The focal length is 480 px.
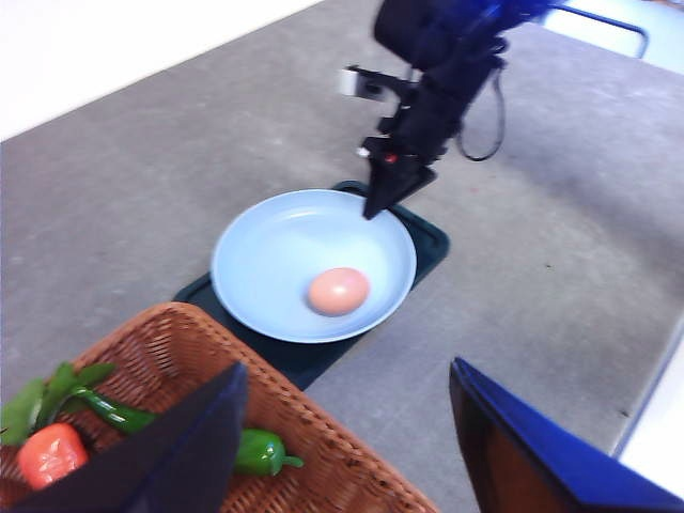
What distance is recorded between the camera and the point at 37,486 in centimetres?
31.7

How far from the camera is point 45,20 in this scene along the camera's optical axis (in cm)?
63.2

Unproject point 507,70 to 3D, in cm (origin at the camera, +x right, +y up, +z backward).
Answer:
(25.2, 31.0, -81.4)

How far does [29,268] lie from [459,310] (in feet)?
1.489

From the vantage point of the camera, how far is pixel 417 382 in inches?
17.13

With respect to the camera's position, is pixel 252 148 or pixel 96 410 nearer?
pixel 96 410

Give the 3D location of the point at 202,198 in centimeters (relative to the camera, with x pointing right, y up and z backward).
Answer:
(-18.8, 7.1, -59.8)

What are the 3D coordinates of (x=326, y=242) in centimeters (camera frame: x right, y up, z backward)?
(-3.3, 1.6, -54.4)

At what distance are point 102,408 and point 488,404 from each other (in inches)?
13.79

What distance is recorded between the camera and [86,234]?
55.4cm

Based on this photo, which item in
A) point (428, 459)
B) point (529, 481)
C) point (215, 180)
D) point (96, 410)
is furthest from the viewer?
point (215, 180)

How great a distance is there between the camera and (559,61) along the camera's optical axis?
0.833 meters

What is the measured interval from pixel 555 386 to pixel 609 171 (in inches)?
13.41

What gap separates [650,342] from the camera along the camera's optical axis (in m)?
0.464

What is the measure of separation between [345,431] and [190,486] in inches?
10.42

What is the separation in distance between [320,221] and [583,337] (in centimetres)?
30.1

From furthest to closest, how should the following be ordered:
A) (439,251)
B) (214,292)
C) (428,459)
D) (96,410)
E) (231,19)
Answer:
1. (231,19)
2. (439,251)
3. (214,292)
4. (428,459)
5. (96,410)

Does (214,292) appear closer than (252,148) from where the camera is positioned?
Yes

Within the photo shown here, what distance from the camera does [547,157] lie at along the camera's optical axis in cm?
65.5

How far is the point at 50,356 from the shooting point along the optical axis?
1.474 ft

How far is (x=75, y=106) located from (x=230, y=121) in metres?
0.235

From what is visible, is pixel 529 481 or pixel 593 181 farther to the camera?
pixel 593 181

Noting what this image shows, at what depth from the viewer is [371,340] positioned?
46.4 cm
